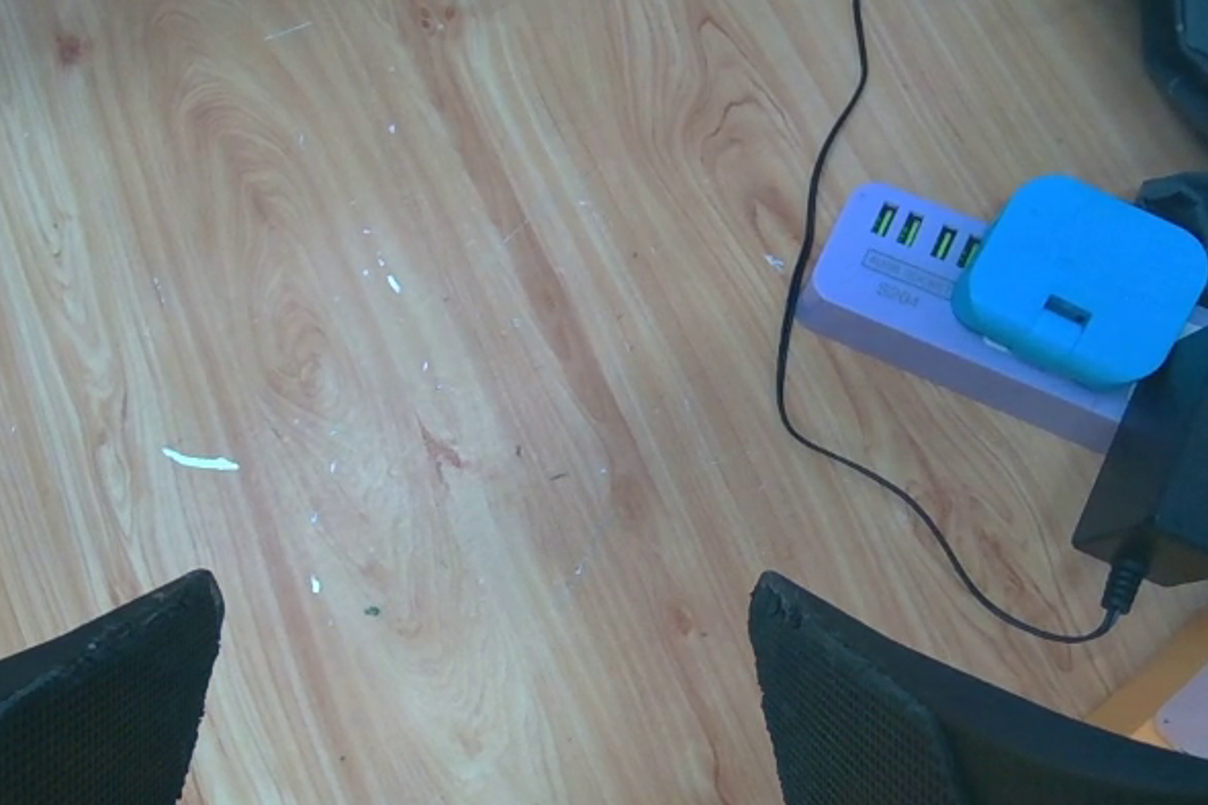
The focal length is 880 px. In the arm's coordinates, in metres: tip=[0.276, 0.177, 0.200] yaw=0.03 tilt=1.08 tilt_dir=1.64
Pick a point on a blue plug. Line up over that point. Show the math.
Blue plug: at (1082, 282)
Spot straight below the gripper: (542, 631)
Error right in the picture ≈ 0.177 m
Error up in the picture ≈ 0.109 m
Picture right, in the arm's axes = (cos(yaw), sin(yaw)) = (cos(0.03), sin(0.03)) = (1.000, 0.030)
Picture up, in the arm's axes = (-sin(yaw), cos(yaw)) = (-0.030, 1.000)
Move = error right * picture right + error up * picture up = 0.177 * (1.000, 0.030) + 0.109 * (-0.030, 1.000) = (0.174, 0.114) m
Target = tip + move = (0.276, 0.177) + (0.174, 0.114) = (0.450, 0.291) m
Distance to move = sqrt(0.174^2 + 0.114^2) = 0.208 m
Lined up already (within 0.02 m)? 0.208 >= 0.02, so no
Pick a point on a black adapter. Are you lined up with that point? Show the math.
Black adapter: at (1196, 477)
Spot straight below the gripper: (542, 631)
Error right in the picture ≈ 0.186 m
Error up in the picture ≈ 0.039 m
Picture right, in the arm's axes = (cos(yaw), sin(yaw)) = (cos(0.03), sin(0.03)) = (1.000, 0.030)
Picture up, in the arm's axes = (-sin(yaw), cos(yaw)) = (-0.030, 1.000)
Move = error right * picture right + error up * picture up = 0.186 * (1.000, 0.030) + 0.039 * (-0.030, 1.000) = (0.185, 0.045) m
Target = tip + move = (0.276, 0.177) + (0.185, 0.045) = (0.461, 0.222) m
Distance to move = sqrt(0.185^2 + 0.045^2) = 0.190 m
Lined up (within 0.02 m)? 0.190 >= 0.02, so no
